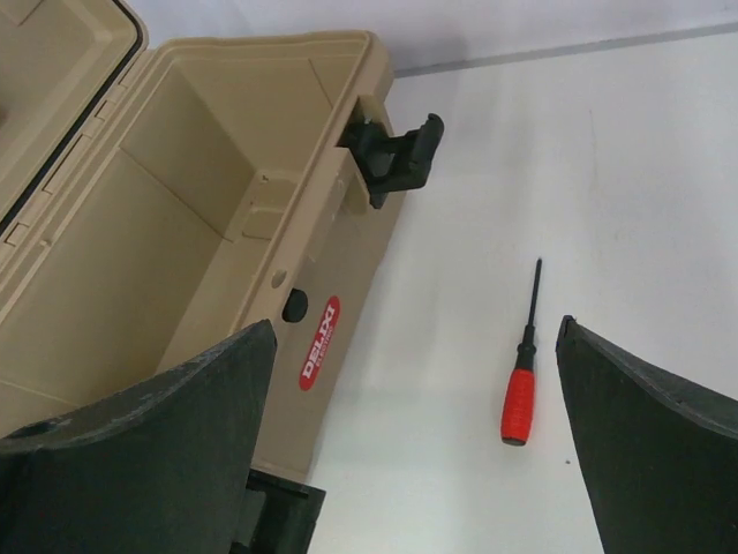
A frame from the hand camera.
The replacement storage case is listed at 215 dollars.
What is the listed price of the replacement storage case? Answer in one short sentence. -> The replacement storage case is listed at 215 dollars.
How far is the spot at pixel column 558, row 186 beyond the red oval label seen at column 317, row 342 as seen from the camera? -> 7.6 centimeters.
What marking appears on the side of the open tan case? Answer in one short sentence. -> It has a red oval label with white lettering on it.
Which sits closer to the camera, the spot at pixel column 584, row 171 or the spot at pixel column 716, row 256, in this frame? -> The spot at pixel column 716, row 256.
How far are the red oval label seen at column 317, row 342 and the spot at pixel column 584, row 171 from each other? -> 30.4 centimeters.
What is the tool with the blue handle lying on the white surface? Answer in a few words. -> A screwdriver, but its handle is red.
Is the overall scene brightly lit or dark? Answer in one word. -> Bright
Check whether the distance from the camera to the spot at pixel column 78, row 24 is below 70 centimeters. Return a boolean. -> True
